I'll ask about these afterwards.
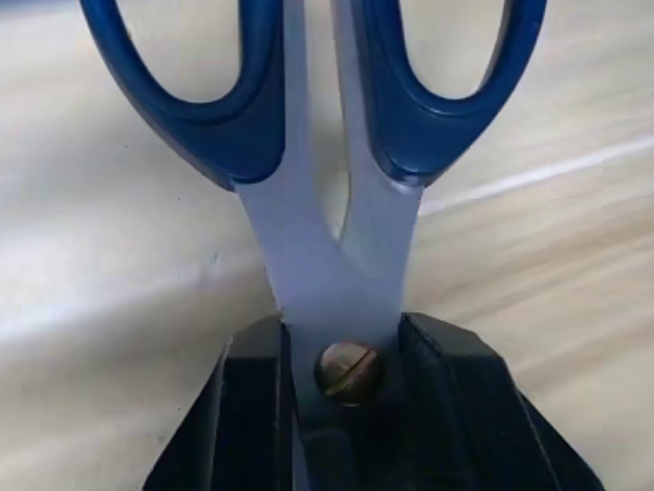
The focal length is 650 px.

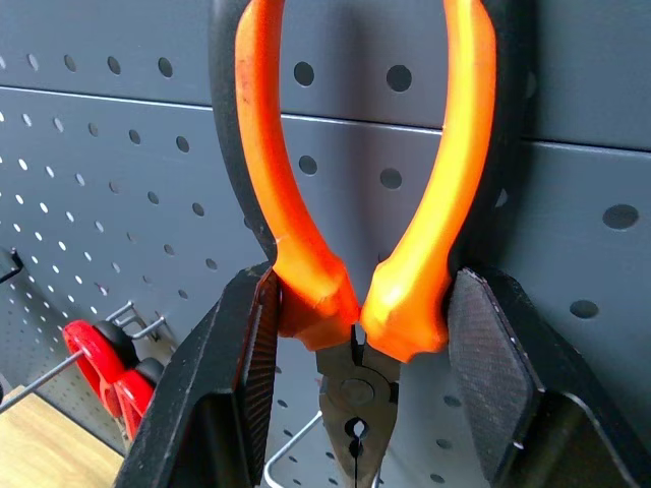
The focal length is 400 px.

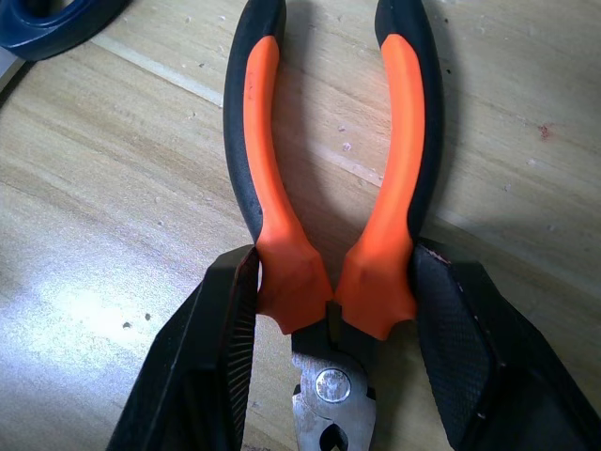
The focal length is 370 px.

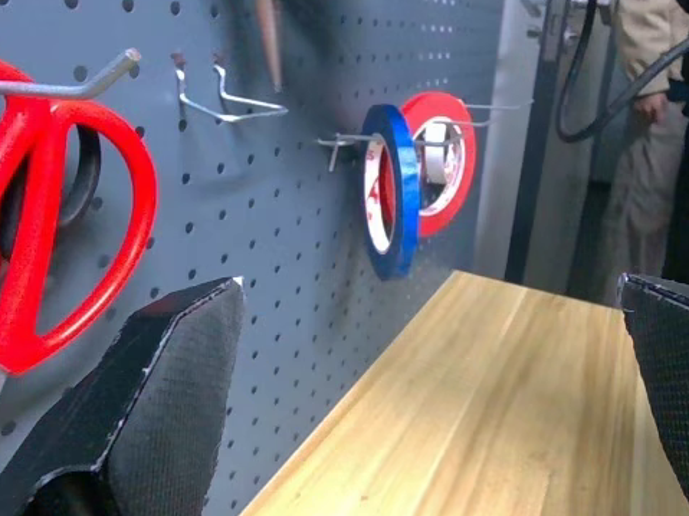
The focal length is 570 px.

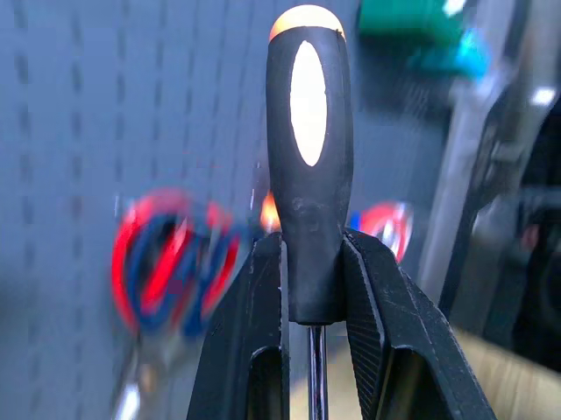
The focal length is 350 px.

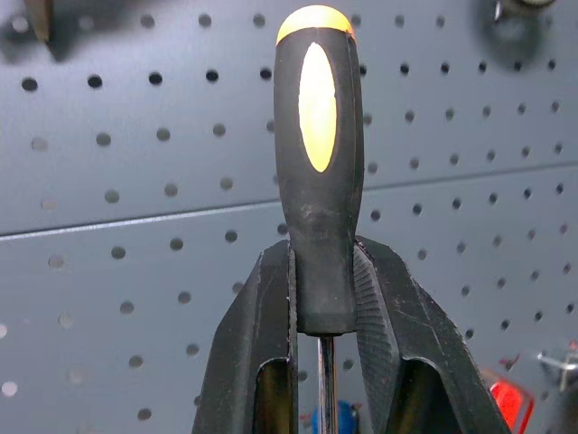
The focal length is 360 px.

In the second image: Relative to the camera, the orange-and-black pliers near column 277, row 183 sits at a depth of 7.9 centimetres.
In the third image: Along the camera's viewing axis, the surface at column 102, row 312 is 11.7 centimetres out.
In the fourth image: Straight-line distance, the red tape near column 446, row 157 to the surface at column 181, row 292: 42.5 centimetres.
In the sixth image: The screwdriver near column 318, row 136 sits 8.8 centimetres from the camera.
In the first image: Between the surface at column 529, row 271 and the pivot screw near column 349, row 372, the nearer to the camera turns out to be the pivot screw near column 349, row 372.
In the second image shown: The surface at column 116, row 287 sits 21.8 centimetres from the camera.
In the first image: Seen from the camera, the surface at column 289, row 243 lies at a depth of 9.1 centimetres.
